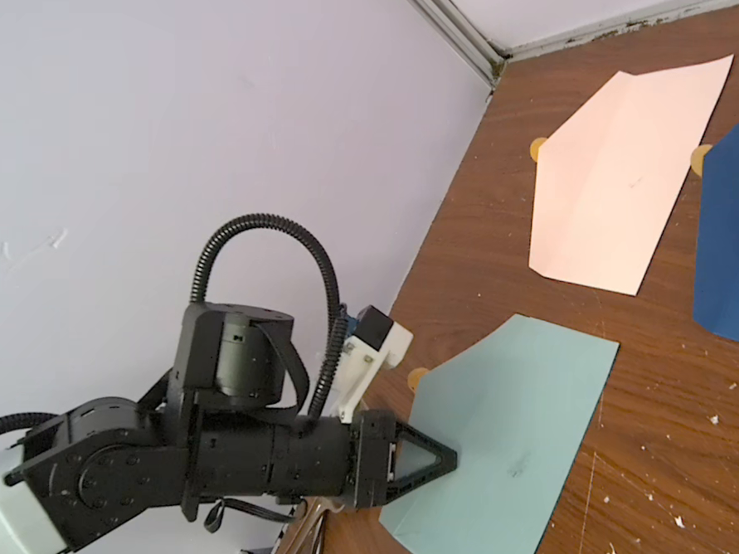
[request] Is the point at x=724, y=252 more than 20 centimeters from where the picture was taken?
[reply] yes
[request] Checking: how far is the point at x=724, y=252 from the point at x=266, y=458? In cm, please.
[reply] Between the point at x=724, y=252 and the point at x=266, y=458, the distance is 36.7 centimeters.
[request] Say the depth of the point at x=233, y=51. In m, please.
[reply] Measured from the camera, the point at x=233, y=51 is 0.703 meters away.
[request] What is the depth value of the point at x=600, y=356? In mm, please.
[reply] The depth of the point at x=600, y=356 is 449 millimeters.
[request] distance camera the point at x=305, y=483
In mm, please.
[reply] The point at x=305, y=483 appears at a camera distance of 423 millimeters.
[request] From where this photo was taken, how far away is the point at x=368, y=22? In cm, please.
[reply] From the viewpoint of this photo, the point at x=368, y=22 is 77.1 centimeters away.
